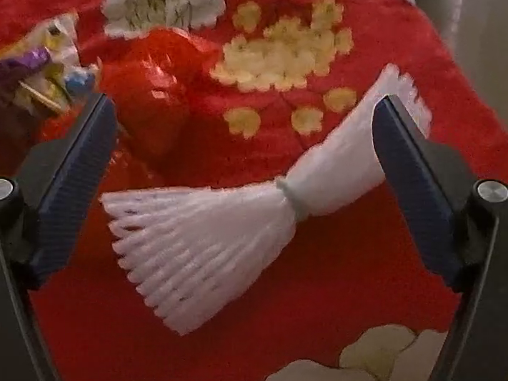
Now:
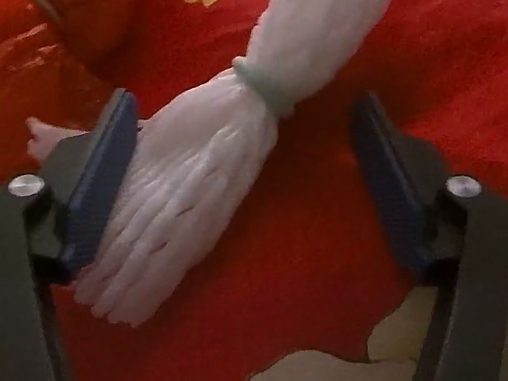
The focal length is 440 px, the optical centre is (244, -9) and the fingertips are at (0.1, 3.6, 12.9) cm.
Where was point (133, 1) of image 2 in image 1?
[182, 122]
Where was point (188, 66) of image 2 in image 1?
[228, 173]
